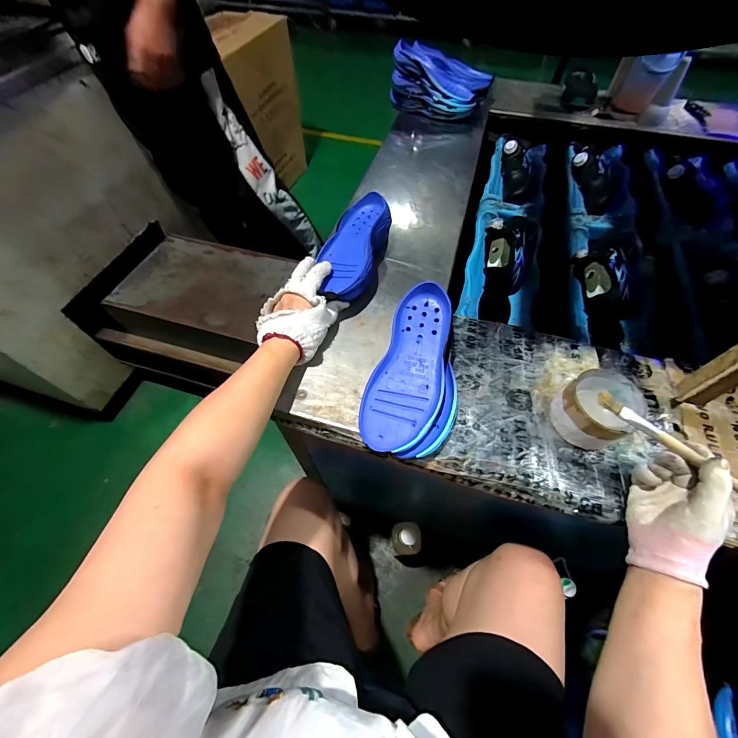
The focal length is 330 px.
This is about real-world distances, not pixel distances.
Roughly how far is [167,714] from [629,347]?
0.645 metres

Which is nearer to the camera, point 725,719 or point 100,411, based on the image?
point 725,719

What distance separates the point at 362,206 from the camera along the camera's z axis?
54.5cm

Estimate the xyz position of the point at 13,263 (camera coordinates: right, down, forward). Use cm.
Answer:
(-76.3, -22.7, 71.6)

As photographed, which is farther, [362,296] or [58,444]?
[58,444]

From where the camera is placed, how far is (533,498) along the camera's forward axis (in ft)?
1.213

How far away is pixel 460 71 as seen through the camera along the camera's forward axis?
76.8cm

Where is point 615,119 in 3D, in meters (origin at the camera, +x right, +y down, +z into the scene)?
(0.548, -0.556, 0.743)

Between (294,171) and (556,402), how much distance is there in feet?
5.311

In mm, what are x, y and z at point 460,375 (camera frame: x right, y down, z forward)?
(122, 8, 445)

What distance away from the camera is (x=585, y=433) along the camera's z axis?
364 mm

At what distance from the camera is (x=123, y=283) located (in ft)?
2.913

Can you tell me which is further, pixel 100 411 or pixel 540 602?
pixel 100 411

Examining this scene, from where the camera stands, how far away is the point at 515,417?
0.413m

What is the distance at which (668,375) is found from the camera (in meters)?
0.433

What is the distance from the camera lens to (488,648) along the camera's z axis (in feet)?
1.321

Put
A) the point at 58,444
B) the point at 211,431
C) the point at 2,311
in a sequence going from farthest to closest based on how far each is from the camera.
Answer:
1. the point at 58,444
2. the point at 2,311
3. the point at 211,431

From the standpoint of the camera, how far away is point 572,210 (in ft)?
2.219

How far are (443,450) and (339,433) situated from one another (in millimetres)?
127

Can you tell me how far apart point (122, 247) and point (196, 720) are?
42.95 inches

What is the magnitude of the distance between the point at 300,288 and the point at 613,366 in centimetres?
43.3

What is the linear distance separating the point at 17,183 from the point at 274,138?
36.86 inches

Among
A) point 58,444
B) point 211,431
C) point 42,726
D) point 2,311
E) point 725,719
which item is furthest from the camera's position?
point 58,444
